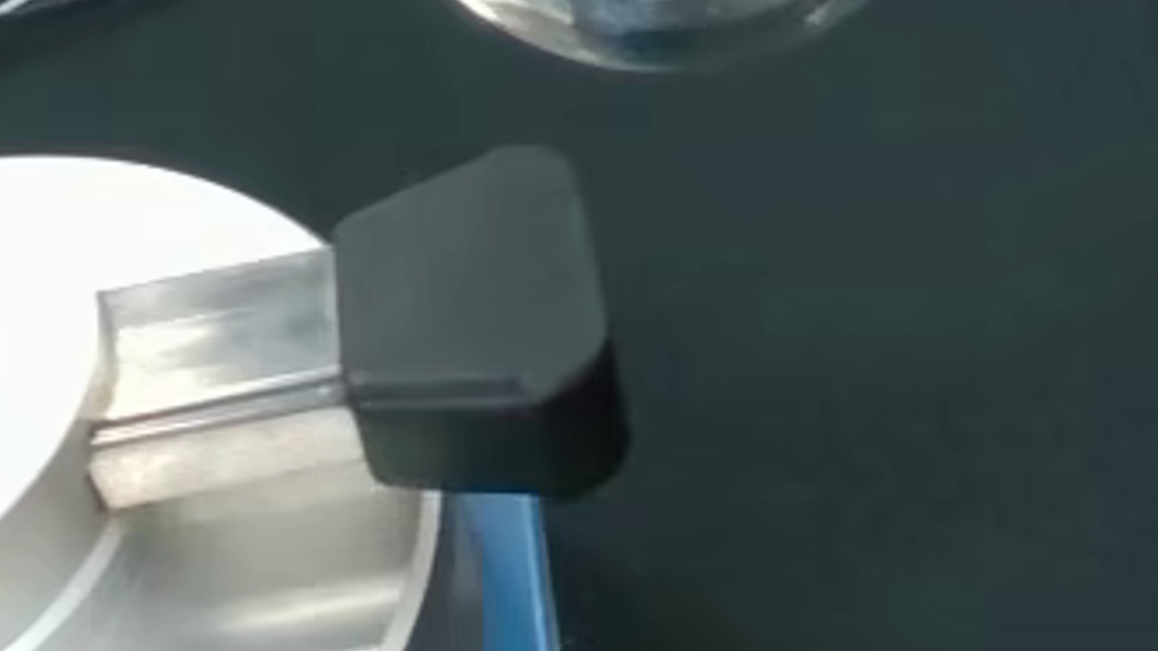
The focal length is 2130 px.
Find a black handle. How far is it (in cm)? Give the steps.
Location: (474, 316)
Edge pixels: (343, 357), (605, 310)
Size in the image = sqrt((605 - 343)^2 + (357 - 310)^2) = 266 px
Physical size: about 3.0 cm
Distance from the camera = focal length * physical size / size in the image = 2130 * 3.0 / 266 = 24.0 cm
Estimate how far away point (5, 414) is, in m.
0.238
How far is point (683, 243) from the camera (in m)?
0.414
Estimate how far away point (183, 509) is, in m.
0.258
